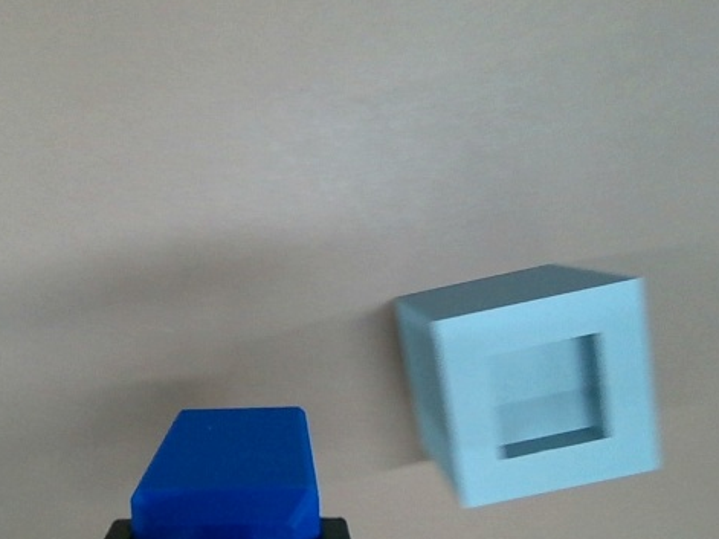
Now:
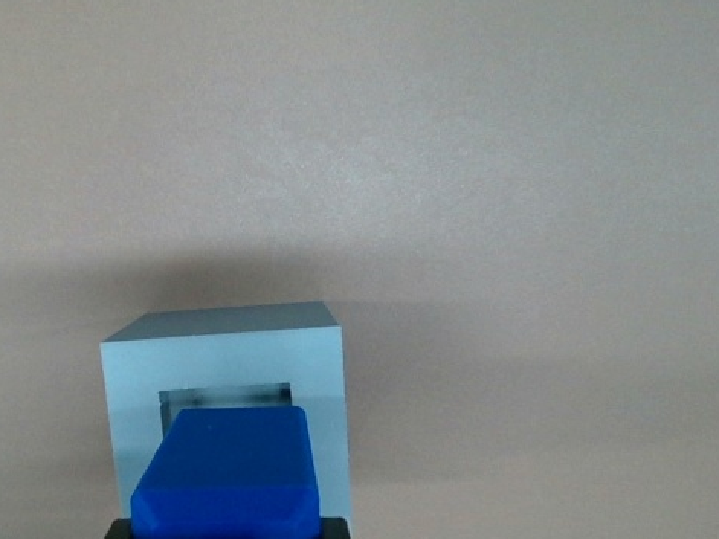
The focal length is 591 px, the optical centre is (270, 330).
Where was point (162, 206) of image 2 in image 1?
[403, 201]
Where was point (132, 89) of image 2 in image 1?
[368, 100]
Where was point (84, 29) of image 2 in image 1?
[321, 53]
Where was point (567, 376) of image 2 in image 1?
out of view
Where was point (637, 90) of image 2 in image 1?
out of view
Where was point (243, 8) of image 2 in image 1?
[460, 14]
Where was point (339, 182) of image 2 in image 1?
[557, 157]
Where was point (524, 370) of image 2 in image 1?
out of view
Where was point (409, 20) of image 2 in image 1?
[609, 3]
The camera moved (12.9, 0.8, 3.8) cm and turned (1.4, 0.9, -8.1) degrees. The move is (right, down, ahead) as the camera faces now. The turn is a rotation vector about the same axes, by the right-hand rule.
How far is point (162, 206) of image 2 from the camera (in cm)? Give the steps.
Match in image 1: (403, 201)
Lens distortion: small
With the camera's turn undone = (403, 201) rotated by (-1.4, -0.9, 8.1) degrees = (408, 236)
Parallax in x = 408 - 162 = 246 px
Pixels from centre = 408 - 270 = 138 px
Depth = (focal length * move right - pixels from centre * move ahead) / parallax = (591 * 12.9 - 138 * 3.8) / 246 = (7623.9 - 524.4) / 246 = 7099.5 / 246 = 28.9 cm
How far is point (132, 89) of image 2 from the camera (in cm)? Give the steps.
Match in image 1: (368, 100)
Lens distortion: small
With the camera's turn undone = (368, 100) rotated by (-1.4, -0.9, 8.1) degrees = (388, 132)
Parallax in x = 388 - 132 = 256 px
Pixels from centre = 388 - 270 = 118 px
Depth = (focal length * move right - pixels from centre * move ahead) / parallax = (591 * 12.9 - 118 * 3.8) / 256 = (7623.9 - 448.4) / 256 = 7175.5 / 256 = 28.0 cm
